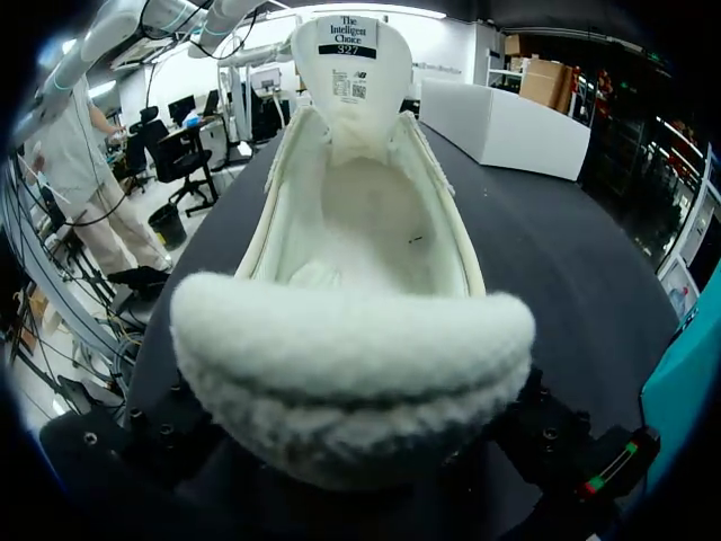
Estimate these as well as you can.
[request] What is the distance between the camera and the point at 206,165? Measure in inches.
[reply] 57.1
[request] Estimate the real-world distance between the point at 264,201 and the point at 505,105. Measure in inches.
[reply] 15.3
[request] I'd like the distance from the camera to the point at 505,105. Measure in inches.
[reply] 10.5
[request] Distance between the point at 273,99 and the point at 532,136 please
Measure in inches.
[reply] 162.8
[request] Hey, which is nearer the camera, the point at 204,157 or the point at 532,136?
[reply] point at 532,136
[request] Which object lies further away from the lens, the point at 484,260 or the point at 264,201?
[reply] point at 264,201
